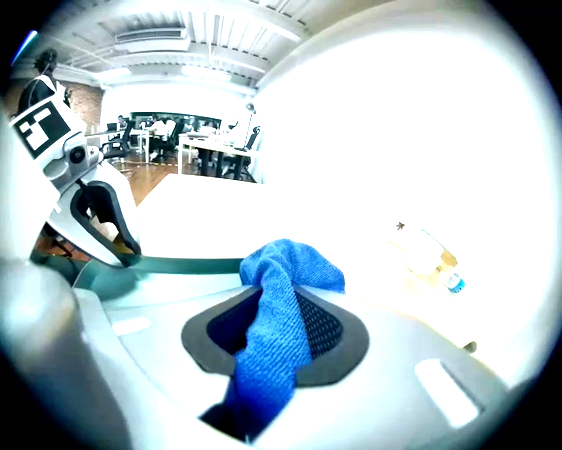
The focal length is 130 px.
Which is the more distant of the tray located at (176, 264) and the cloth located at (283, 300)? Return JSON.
{"value": "tray"}
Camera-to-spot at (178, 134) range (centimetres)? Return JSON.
{"value_cm": 248.9}
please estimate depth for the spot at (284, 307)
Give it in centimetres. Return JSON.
{"value_cm": 8.0}
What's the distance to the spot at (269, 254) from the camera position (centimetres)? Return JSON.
{"value_cm": 11.7}
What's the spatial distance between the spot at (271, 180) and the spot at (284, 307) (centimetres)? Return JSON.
{"value_cm": 206.8}
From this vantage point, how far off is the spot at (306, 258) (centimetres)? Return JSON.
{"value_cm": 11.6}
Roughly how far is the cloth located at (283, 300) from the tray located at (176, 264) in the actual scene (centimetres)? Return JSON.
{"value_cm": 11.4}
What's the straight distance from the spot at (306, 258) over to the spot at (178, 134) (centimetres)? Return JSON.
{"value_cm": 412.2}
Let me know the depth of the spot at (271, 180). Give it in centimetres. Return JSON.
{"value_cm": 202.5}
